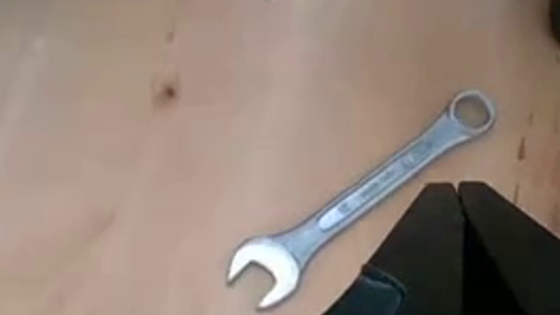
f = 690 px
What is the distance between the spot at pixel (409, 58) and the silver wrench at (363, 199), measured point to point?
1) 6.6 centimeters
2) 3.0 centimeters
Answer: 1
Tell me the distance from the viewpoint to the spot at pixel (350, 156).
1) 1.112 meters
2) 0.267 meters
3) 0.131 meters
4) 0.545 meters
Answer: 2
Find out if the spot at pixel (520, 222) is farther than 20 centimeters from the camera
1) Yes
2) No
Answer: 2
